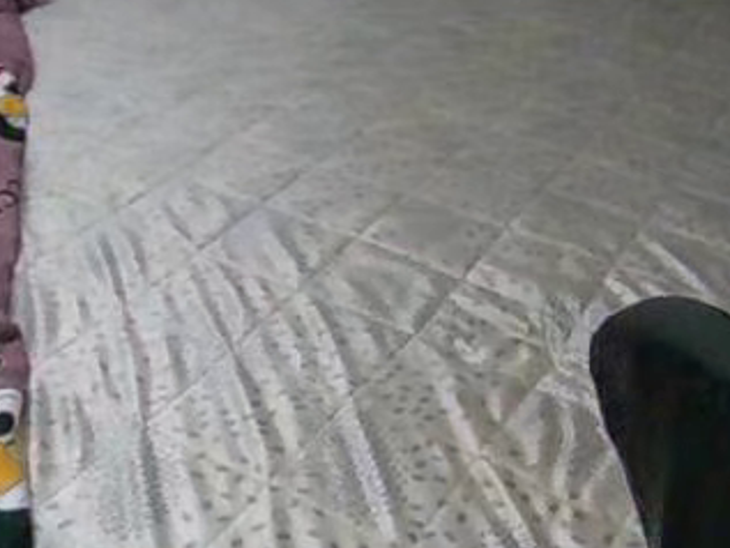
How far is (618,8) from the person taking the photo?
137.8cm

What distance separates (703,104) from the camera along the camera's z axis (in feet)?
3.698

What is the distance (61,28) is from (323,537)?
78.9cm

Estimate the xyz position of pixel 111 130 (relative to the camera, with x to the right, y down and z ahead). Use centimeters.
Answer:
(-25.2, -14.3, 90.6)

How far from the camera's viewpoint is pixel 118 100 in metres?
0.963

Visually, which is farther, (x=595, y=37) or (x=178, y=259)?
(x=595, y=37)

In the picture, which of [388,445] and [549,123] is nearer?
[388,445]

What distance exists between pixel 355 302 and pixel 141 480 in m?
0.238

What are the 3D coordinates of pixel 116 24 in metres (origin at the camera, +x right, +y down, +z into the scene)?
(-0.306, -0.308, 1.123)

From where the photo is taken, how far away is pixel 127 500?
1.795ft

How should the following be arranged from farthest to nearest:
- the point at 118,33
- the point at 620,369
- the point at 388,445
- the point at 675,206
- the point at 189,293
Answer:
1. the point at 118,33
2. the point at 675,206
3. the point at 189,293
4. the point at 388,445
5. the point at 620,369

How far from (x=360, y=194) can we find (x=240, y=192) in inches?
4.31

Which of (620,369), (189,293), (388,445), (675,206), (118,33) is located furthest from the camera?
(118,33)

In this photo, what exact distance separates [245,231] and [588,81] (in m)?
0.537

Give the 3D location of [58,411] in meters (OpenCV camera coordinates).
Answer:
(-0.201, 0.091, 0.595)

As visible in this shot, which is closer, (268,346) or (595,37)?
(268,346)

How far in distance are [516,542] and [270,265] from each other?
29.8 cm

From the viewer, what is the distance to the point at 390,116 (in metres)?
1.006

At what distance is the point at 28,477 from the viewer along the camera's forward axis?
0.539m

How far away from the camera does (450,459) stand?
61.4 centimetres

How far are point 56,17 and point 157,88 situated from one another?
0.235 metres

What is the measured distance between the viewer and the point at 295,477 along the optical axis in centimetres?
58.1

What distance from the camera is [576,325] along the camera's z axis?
2.459ft
